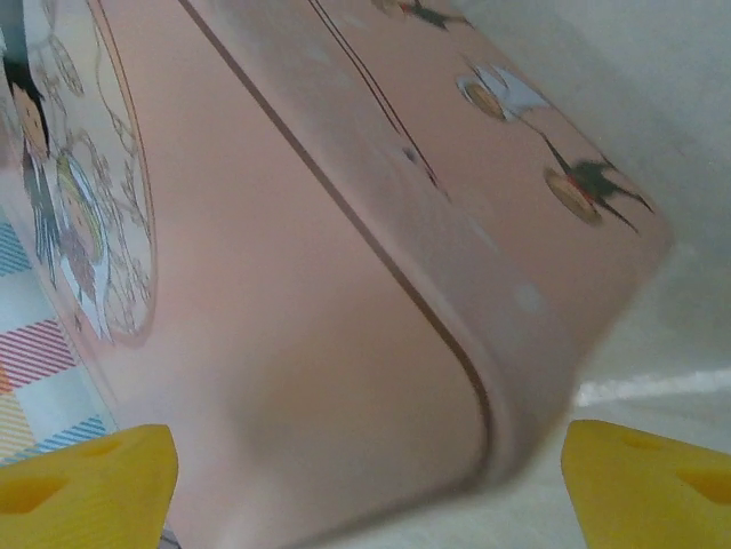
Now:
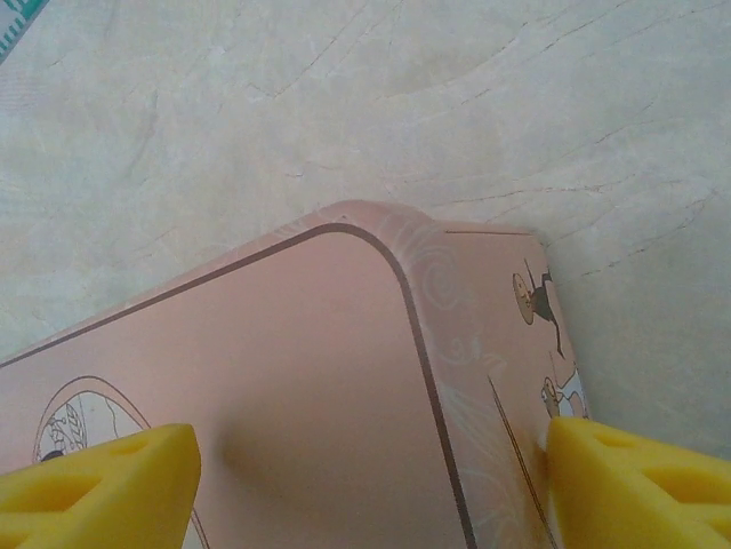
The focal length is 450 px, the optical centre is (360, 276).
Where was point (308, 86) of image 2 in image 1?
out of view
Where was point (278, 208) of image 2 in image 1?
out of view
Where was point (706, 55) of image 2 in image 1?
out of view
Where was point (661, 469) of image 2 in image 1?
on the gripper
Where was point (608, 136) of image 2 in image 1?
out of view
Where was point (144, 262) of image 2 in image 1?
out of view
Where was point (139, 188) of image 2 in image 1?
out of view
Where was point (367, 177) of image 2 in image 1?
out of view
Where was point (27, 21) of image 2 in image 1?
out of view
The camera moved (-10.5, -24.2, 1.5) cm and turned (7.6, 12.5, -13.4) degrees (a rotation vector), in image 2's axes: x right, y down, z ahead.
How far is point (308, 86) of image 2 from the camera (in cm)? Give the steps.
In image 1: out of view, so can't triangulate
Estimated depth ≈ 19.4 cm
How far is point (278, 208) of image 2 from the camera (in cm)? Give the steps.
In image 1: out of view, so can't triangulate
Estimated depth ≈ 20.9 cm
